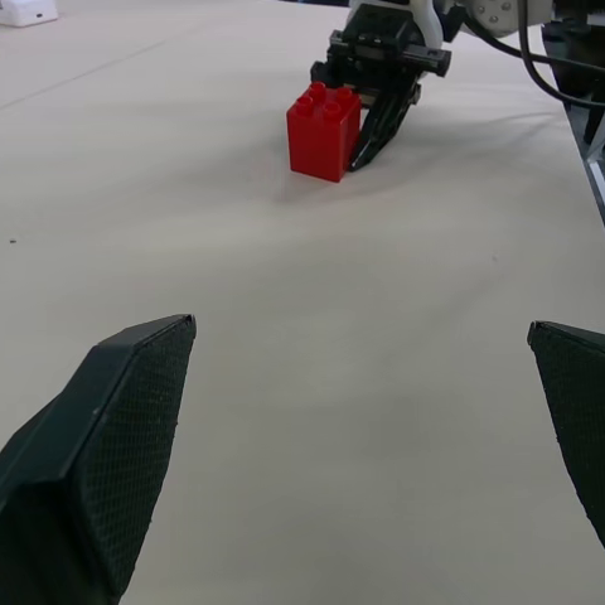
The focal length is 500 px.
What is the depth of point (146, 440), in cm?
7.5
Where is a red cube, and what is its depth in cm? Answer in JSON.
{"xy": [324, 119], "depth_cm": 27.2}
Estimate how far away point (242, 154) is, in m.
0.315
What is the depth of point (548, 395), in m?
0.096
